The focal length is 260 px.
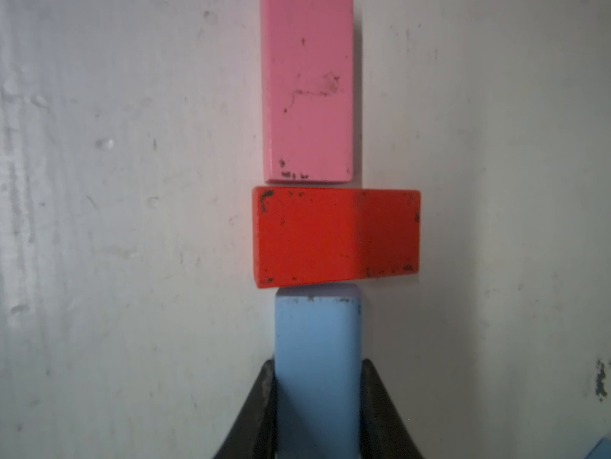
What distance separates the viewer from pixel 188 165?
0.085m

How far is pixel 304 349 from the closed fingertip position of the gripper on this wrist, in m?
0.021

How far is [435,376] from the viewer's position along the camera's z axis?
0.122 m

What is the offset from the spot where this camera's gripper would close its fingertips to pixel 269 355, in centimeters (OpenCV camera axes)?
(-1.9, -0.5, 0.3)

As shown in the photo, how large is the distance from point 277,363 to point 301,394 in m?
0.012

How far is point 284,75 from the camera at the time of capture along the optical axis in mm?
77

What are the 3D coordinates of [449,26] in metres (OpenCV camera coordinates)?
(0.063, -0.082, 0.108)

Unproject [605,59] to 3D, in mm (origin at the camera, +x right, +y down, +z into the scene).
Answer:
(172, -90, 137)

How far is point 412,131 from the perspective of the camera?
4.22 inches

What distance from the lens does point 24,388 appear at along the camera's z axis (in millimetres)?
80

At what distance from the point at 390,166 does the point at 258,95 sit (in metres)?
0.057

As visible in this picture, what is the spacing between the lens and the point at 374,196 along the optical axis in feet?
0.290

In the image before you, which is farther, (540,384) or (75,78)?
(540,384)

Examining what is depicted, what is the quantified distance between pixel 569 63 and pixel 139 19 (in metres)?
0.199

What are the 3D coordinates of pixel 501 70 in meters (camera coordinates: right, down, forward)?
(0.094, -0.071, 0.117)

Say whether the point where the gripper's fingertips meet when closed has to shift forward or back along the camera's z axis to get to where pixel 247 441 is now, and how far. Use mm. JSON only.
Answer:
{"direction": "back", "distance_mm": 33}

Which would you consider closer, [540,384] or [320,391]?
[320,391]

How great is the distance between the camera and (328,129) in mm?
82

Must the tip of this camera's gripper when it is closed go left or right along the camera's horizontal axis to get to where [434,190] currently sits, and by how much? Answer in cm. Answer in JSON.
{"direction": "right", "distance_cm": 5.3}

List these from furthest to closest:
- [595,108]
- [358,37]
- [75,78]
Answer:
[595,108]
[358,37]
[75,78]

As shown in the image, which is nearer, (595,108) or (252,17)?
(252,17)

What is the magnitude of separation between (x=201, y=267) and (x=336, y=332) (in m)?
0.049

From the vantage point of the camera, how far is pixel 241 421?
0.225 feet

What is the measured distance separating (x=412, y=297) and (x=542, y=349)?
0.323ft

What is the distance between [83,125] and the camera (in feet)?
0.252

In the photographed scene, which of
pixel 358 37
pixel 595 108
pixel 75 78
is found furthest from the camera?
pixel 595 108

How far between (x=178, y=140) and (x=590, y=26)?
0.217 metres
